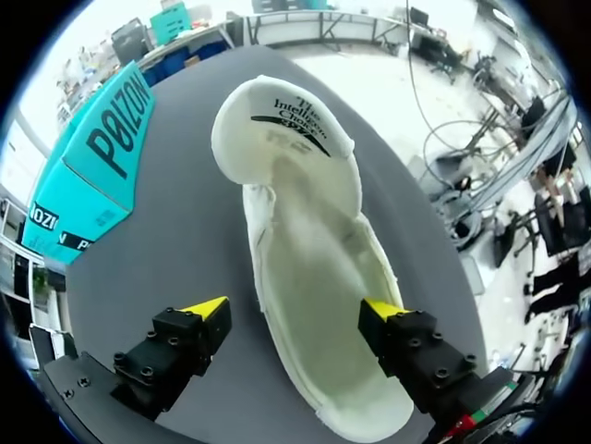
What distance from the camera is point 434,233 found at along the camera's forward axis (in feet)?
0.647

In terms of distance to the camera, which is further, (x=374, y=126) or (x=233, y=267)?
(x=374, y=126)

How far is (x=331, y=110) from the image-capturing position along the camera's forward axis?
27.8cm

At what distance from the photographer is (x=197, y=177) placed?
236 millimetres

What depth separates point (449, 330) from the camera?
15.4cm

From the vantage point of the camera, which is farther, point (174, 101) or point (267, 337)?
point (174, 101)

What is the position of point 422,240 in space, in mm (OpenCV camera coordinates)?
(148, 16, 195)

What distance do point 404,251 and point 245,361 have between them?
20.5 cm

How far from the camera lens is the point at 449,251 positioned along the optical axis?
18.8 centimetres

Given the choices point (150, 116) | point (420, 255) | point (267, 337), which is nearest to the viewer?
point (267, 337)

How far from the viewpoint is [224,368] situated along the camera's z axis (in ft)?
0.502

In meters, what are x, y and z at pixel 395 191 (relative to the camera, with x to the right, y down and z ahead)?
(0.124, -0.043, 0.218)

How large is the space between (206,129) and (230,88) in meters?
0.144

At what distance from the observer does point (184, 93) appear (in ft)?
1.111

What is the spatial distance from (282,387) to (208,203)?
0.222 metres

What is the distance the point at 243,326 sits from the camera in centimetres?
17.0

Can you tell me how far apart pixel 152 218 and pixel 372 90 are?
216.5cm

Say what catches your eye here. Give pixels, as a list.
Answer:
- tongue [281, 120]
